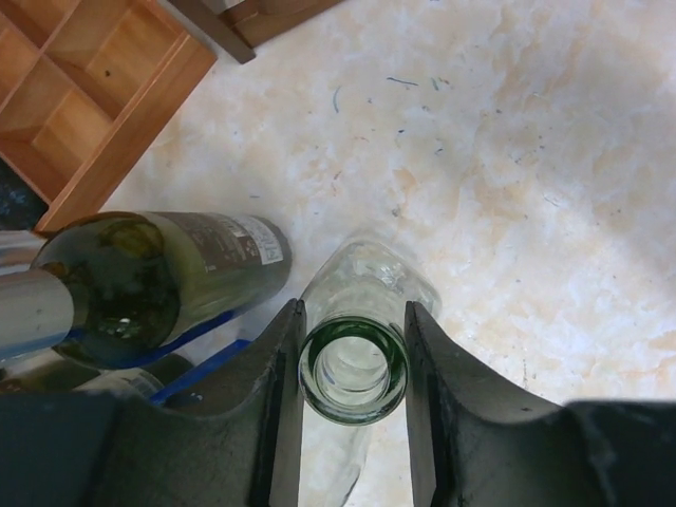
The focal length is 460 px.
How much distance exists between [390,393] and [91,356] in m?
0.138

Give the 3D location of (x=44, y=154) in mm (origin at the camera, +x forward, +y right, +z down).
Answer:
(419, -264, -89)

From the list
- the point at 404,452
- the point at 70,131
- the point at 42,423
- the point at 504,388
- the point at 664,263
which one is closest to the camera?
the point at 42,423

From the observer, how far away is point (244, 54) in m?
0.370

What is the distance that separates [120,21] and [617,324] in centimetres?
47.8

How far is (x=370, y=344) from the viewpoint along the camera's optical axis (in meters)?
0.126

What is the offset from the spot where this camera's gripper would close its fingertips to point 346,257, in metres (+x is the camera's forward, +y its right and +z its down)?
(0.225, 0.001, -0.016)

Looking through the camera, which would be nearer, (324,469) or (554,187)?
(554,187)

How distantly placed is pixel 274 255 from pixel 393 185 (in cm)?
11.2

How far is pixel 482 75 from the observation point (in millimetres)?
348

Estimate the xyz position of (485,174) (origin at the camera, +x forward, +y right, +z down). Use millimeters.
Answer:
(353, 116, -62)

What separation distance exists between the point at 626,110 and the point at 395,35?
0.607 feet

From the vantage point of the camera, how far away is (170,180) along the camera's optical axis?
40.3cm

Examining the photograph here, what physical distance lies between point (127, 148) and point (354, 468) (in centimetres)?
33.1

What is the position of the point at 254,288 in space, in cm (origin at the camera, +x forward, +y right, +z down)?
(29.8, -5.4, 2.3)

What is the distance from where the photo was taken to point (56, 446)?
0.033 metres

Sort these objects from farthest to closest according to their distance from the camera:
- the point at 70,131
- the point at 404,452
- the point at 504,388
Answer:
the point at 70,131, the point at 404,452, the point at 504,388

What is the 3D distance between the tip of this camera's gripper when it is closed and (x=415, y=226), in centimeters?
22.8

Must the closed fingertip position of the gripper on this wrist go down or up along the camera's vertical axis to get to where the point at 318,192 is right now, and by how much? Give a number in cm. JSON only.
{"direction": "up", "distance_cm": 7.0}

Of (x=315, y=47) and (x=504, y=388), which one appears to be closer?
(x=504, y=388)

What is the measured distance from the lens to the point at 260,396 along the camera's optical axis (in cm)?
7.8

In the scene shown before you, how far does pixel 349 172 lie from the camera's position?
0.373 meters

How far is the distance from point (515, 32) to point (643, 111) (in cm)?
11.2

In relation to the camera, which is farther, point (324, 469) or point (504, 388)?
point (324, 469)

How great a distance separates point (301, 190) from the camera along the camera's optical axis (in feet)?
1.254

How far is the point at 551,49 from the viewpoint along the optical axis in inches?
13.28

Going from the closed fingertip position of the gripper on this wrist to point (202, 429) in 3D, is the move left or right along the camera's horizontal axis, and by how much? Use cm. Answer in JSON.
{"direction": "left", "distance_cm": 2.1}
